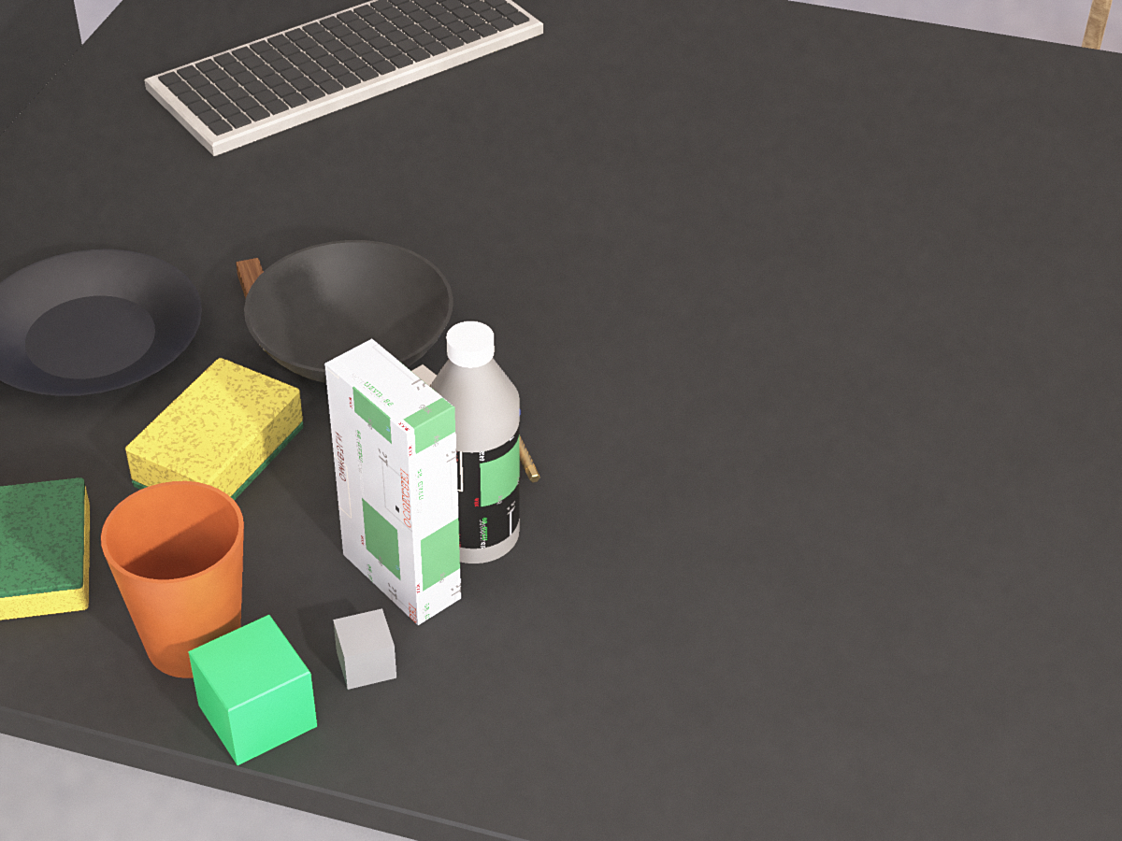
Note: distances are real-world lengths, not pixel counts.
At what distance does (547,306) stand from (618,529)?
25.0cm

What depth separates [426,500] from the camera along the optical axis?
3.762 ft

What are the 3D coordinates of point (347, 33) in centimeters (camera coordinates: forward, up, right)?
(172.7, 36.7, -20.3)

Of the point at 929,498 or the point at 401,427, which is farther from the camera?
the point at 929,498

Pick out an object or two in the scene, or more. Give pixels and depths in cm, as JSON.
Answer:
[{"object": "plate", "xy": [93, 321], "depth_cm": 143.4}, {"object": "cup", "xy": [174, 548], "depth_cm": 119.0}]

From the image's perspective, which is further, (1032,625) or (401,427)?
(1032,625)

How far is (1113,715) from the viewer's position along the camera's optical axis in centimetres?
117.2

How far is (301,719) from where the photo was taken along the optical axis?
1141 millimetres

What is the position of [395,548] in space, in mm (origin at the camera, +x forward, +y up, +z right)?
(1187, -83, -108)

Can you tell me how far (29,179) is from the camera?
1.576 m

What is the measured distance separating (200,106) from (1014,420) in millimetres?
767

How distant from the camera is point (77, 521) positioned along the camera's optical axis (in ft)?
4.079

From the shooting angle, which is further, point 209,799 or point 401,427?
point 209,799

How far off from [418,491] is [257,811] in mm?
923

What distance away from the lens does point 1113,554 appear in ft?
4.184

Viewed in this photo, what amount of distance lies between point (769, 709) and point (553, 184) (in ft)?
1.922

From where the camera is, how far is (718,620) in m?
1.226

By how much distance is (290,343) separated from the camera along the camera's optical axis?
1412mm
